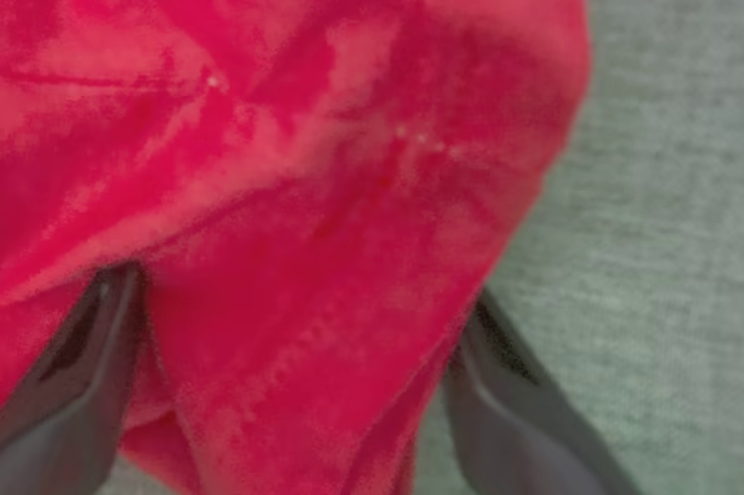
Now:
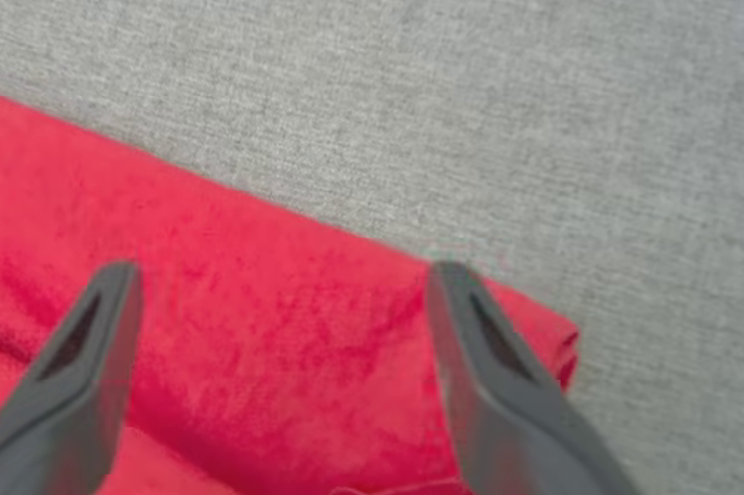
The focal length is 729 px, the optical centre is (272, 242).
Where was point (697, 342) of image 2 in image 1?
[721, 372]
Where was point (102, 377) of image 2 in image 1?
on the gripper
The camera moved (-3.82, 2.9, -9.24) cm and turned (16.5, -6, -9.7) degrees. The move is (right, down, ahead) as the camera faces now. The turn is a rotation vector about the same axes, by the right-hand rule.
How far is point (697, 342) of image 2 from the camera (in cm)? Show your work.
In image 1: (721, 372)
Lens distortion: small
With the camera's turn undone = (721, 372) rotated by (-16.5, 6, 9.7) degrees = (845, 729)
Disparity in y = 729 - 342 = 387 px
Pixels from centre = 729 - 242 = 487 px
Depth = (focal length · move down - pixels from centre · move ahead) / disparity = (729 · 2.9 - 487 · (-9.24)) / 387 = (2114.1 - (-4499.88)) / 387 = 6613.98 / 387 = 17.1 cm
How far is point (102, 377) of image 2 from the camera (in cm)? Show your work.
In image 1: it moves with the camera, so can't triangulate
Estimated depth ≈ 8.6 cm
